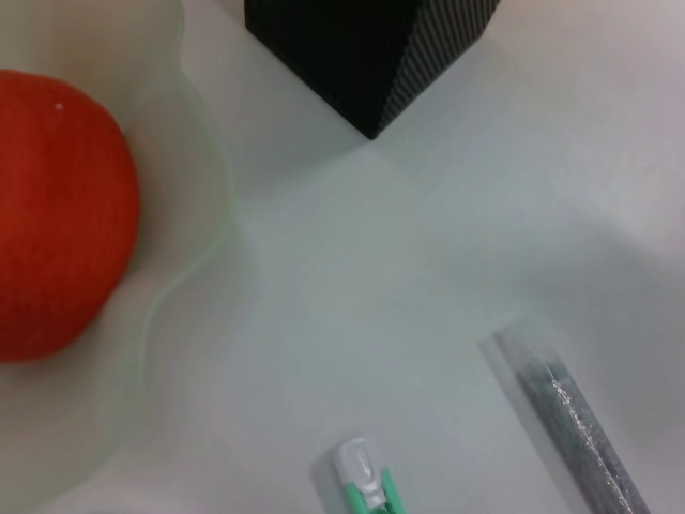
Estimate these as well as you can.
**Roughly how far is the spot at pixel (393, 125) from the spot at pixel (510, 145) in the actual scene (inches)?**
Estimated: 1.8 inches.

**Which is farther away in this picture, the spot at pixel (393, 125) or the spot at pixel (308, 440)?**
I'd go with the spot at pixel (393, 125).

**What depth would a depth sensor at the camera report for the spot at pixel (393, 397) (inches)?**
The camera is 8.8 inches from the spot at pixel (393, 397).

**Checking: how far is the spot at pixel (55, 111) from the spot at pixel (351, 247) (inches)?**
Roughly 4.2 inches in a straight line.

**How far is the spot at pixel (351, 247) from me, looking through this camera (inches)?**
About 9.4 inches.

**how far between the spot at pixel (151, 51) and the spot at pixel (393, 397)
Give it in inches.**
It comes to 5.6 inches.

